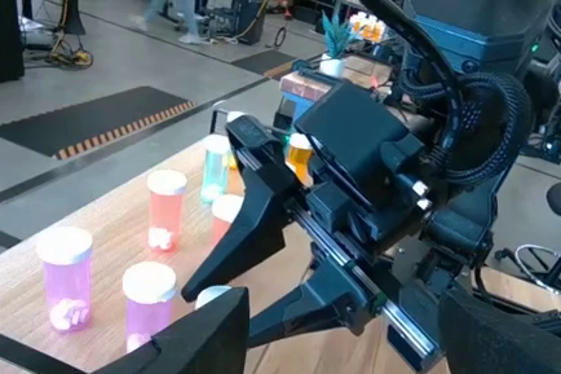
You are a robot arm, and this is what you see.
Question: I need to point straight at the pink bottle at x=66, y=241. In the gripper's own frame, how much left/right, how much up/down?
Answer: 15.0 cm left; 2.7 cm down

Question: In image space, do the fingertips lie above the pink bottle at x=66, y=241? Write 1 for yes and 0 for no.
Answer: 0

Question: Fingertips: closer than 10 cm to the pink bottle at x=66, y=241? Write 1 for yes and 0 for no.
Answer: 0

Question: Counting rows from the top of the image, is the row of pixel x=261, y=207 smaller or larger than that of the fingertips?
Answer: smaller

